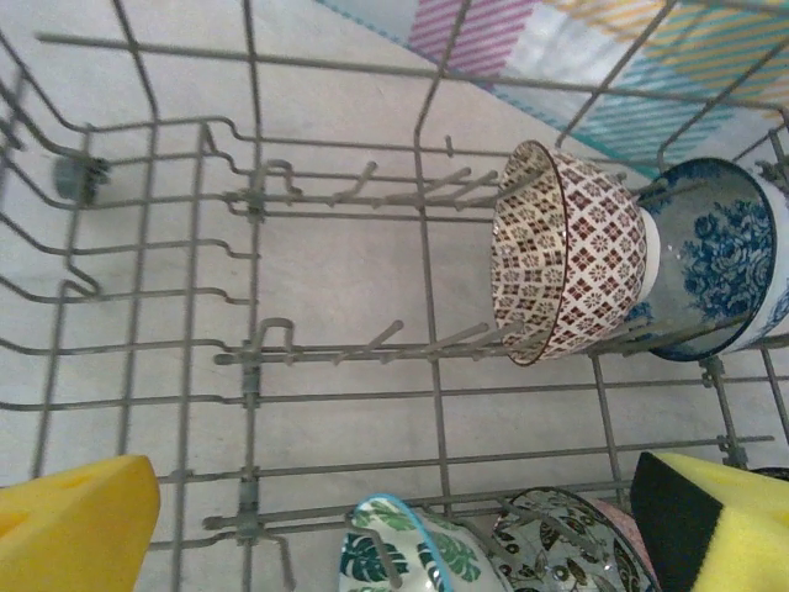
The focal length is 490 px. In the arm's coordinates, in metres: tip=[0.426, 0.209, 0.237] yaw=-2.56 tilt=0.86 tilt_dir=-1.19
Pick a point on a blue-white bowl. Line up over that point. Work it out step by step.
Blue-white bowl: at (724, 225)
Where the gripper would land: (317, 489)
Error right in the image ≈ 0.235 m
Error up in the image ≈ 0.147 m
Image right, in the arm's axes = (cos(yaw), sin(yaw)) = (cos(-2.56), sin(-2.56)) = (-0.836, -0.549)
Image up, in the arm's axes = (-sin(yaw), cos(yaw)) = (0.549, -0.836)
Move = error right · image right + error up · image up = 0.235 · (-0.836, -0.549) + 0.147 · (0.549, -0.836) = (-0.116, -0.252) m
New position = tip + move = (0.426, 0.209) + (-0.116, -0.252) = (0.310, -0.043) m
Length of the move = √((-0.116)² + (-0.252)²) = 0.277 m
Lined up before the move (within 0.02 m)? 0.277 ≥ 0.02, so no
